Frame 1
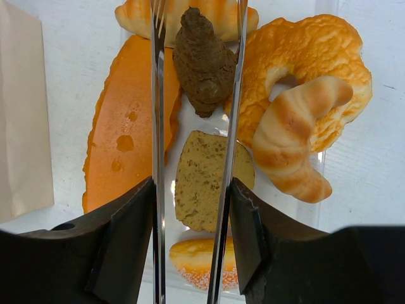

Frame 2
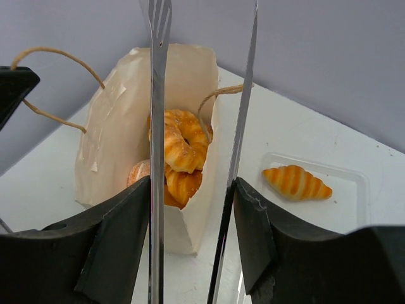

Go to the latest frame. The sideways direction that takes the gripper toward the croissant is right.
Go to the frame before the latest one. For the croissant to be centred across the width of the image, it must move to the left.
